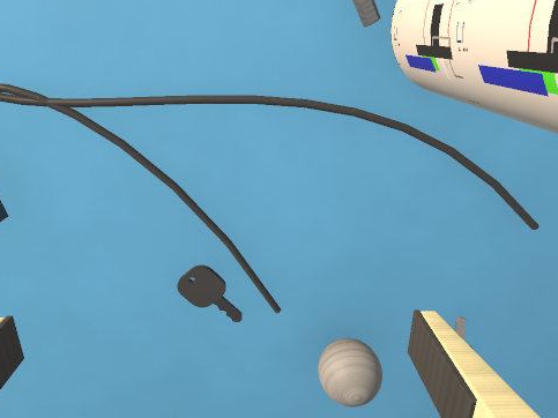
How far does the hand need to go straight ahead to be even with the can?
0.042m.
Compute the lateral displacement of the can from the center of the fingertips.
Right 0.073m.
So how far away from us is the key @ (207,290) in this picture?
0.241m.
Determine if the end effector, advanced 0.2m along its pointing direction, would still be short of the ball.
No.
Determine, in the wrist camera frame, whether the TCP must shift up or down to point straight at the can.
Up.
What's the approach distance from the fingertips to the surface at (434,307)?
0.136m.
